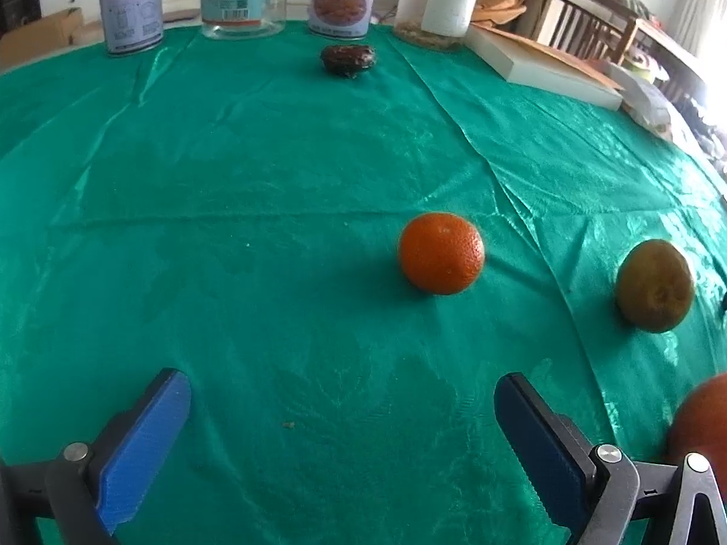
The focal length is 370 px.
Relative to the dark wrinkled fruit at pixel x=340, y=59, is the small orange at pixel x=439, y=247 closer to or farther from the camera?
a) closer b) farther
a
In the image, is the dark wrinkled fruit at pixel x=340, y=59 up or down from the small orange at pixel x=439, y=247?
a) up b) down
a
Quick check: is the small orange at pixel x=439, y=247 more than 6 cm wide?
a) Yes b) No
b
